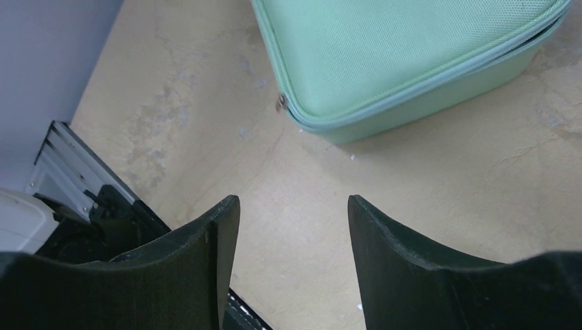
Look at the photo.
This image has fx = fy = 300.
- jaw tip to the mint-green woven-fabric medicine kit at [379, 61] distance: 145 millimeters
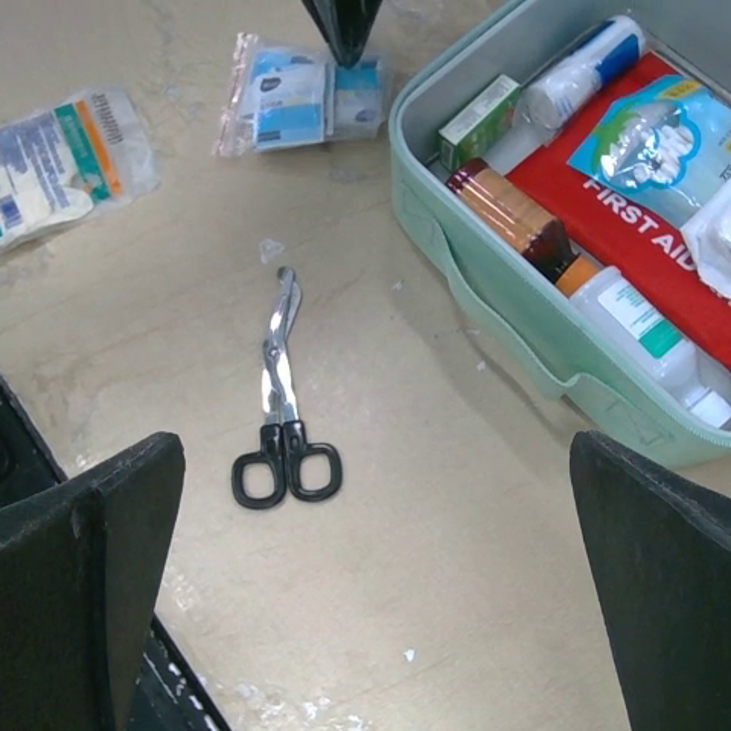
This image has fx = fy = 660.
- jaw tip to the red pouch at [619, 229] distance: 293 millimeters
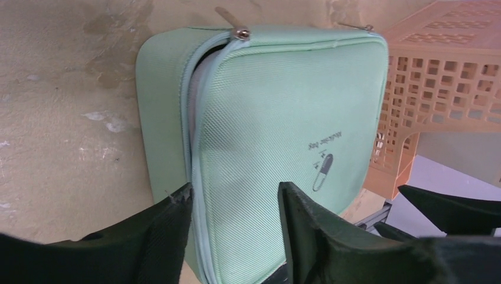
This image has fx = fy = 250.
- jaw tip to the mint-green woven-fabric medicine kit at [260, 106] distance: 58 millimeters
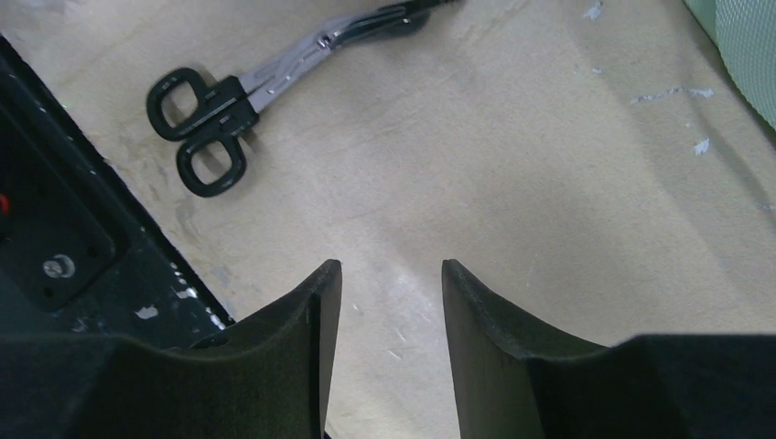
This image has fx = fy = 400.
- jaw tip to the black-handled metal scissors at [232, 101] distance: 108 millimeters
